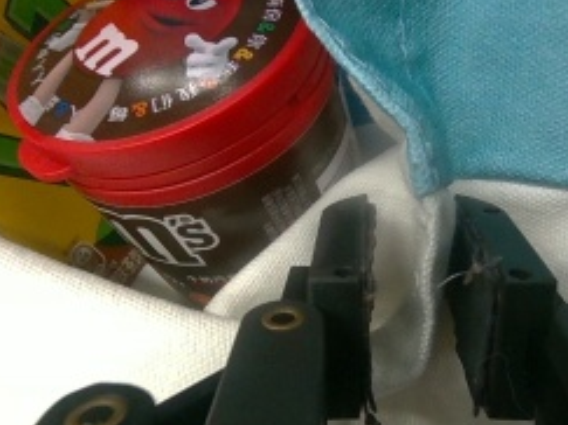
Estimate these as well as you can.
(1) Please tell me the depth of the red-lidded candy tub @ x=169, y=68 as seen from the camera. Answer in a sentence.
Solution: The red-lidded candy tub @ x=169, y=68 has a depth from the camera of 0.095 meters.
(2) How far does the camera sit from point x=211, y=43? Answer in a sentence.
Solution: Point x=211, y=43 sits 0.097 meters from the camera.
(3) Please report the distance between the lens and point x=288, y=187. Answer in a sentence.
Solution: The estimated depth of point x=288, y=187 from the camera is 0.107 meters.
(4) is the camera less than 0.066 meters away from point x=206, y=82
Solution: no
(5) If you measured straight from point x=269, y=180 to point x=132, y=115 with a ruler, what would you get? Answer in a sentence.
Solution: The vector from point x=269, y=180 to point x=132, y=115 has a length of 0.028 meters.
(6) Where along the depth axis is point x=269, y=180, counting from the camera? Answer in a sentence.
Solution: From where the picture was taken, point x=269, y=180 is about 0.103 meters away.
